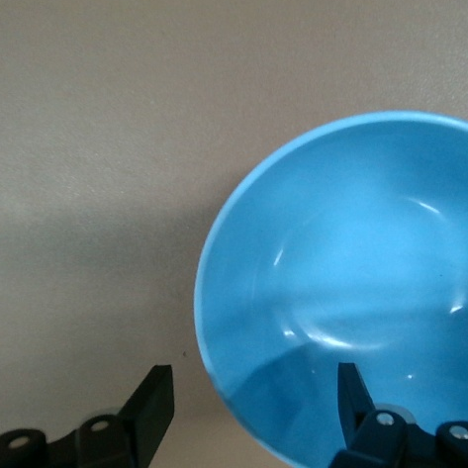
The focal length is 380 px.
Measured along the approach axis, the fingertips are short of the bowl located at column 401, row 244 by 0.010 meters.
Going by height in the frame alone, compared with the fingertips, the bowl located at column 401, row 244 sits higher.
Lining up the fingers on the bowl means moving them 0.064 meters to the right and 0.057 meters up.
